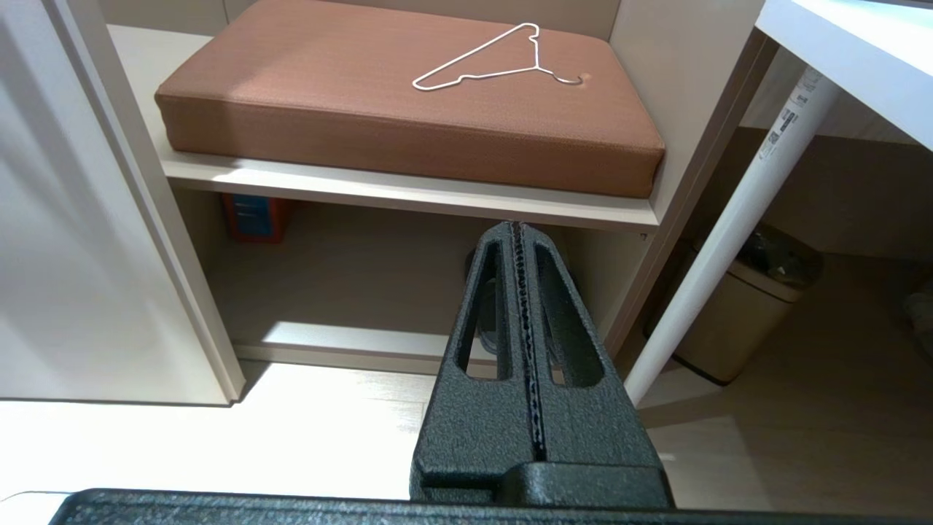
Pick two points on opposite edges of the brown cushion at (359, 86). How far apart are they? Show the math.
Physical size: about 65.8 cm
Edges: (178, 68), (648, 116)
Size in the image = sqrt((648 - 178)^2 + (116 - 68)^2) = 472 px
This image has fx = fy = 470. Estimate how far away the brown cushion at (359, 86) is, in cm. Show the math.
Depth = focal length * physical size / size in the image = 470 * 65.8 / 472 = 65.5 cm
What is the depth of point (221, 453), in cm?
76.3
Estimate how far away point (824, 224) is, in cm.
128.7
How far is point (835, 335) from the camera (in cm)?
110.1
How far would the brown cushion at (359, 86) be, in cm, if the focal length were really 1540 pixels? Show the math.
Depth = focal length * physical size / size in the image = 1540 * 65.8 / 472 = 214.7 cm
